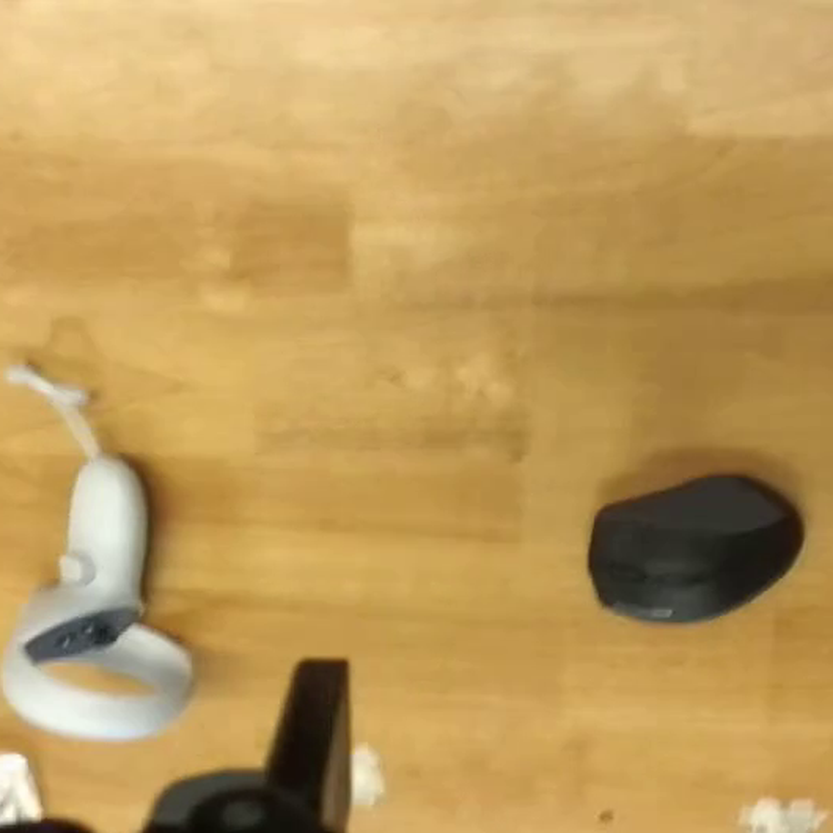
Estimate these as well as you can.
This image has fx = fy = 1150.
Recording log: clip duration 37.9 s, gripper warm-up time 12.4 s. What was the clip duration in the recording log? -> The clip duration was 37.9 s.
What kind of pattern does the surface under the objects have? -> It has a wood grain pattern with patches of lighter and darker planks.
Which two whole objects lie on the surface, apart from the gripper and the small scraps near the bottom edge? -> A VR controller and a computer mouse
is the mouse @ (695,547) thinner than 20 cm across
True or false? -> True.
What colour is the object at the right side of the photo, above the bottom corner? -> Black
